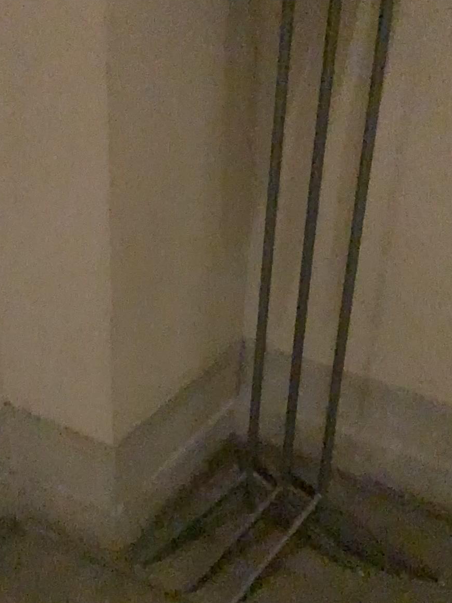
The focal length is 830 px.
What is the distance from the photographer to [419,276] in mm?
1935

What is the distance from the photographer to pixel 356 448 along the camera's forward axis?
2.18 meters

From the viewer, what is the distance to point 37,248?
5.45ft

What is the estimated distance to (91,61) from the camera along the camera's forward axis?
142cm

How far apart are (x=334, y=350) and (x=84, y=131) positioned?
0.70 m

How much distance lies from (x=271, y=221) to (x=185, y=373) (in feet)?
1.41

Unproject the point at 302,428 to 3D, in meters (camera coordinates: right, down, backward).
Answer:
(0.20, 0.34, -2.18)

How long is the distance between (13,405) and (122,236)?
0.53 m

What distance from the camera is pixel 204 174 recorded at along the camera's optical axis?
1846mm

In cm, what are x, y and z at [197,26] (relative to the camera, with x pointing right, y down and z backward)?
(-6, -54, -164)

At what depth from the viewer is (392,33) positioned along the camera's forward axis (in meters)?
1.75

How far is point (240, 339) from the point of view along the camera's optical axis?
2196 mm

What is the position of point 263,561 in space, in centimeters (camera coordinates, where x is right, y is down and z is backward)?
(9, 60, -190)

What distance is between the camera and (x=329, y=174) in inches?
76.7

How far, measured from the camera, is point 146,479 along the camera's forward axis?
1.97m
